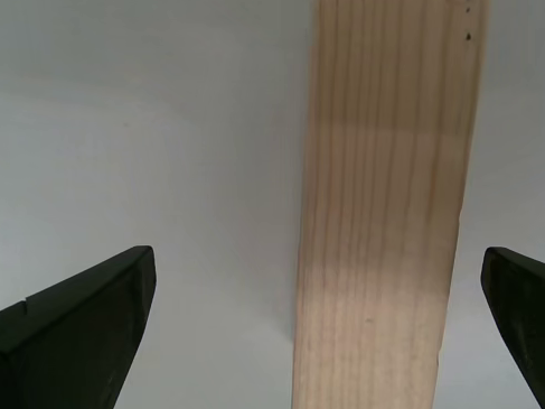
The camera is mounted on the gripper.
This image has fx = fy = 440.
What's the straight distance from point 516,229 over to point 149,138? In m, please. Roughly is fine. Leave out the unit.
0.14
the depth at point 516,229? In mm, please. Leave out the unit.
162
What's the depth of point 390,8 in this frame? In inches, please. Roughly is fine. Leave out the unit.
4
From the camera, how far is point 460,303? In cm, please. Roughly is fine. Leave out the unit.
17
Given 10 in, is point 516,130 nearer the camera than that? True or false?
True.
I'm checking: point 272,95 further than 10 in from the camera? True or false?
False.
